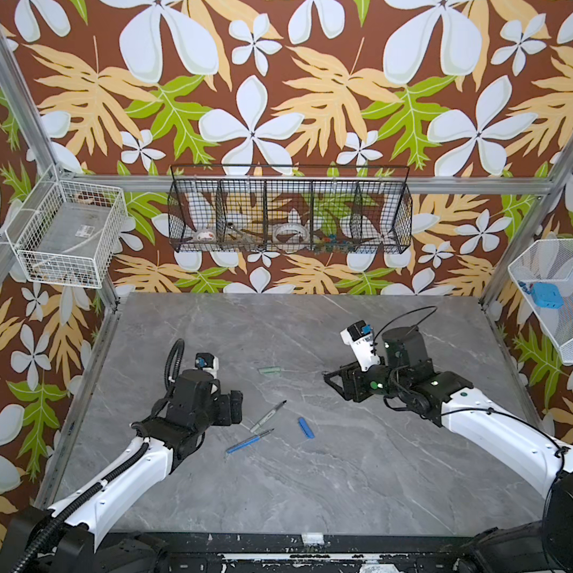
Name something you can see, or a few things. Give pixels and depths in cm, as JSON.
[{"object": "black base rail", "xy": [204, 566], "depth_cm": 76.5}, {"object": "blue object in basket", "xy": [544, 295], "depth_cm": 87.0}]
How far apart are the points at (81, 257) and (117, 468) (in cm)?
45.2
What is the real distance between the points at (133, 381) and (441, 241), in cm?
93.4
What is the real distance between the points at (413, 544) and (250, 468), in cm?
37.8
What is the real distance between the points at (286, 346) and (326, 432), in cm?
28.2
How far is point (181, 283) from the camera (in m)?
1.231
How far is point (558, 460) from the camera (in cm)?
45.9
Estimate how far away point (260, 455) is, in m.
0.917
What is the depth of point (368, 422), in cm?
97.4
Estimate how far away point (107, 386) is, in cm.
103.9
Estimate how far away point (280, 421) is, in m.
0.973
